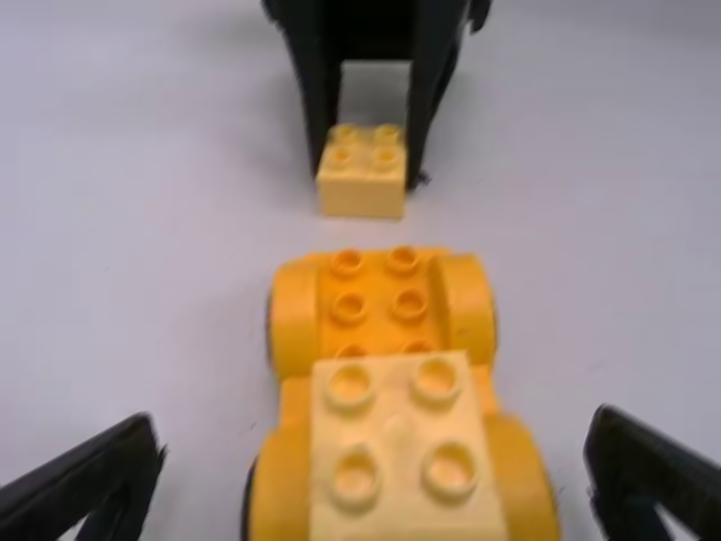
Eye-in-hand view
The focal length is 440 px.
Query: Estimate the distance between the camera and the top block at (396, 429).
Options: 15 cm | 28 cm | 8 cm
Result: 8 cm
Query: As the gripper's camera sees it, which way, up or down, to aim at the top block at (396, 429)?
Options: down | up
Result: up
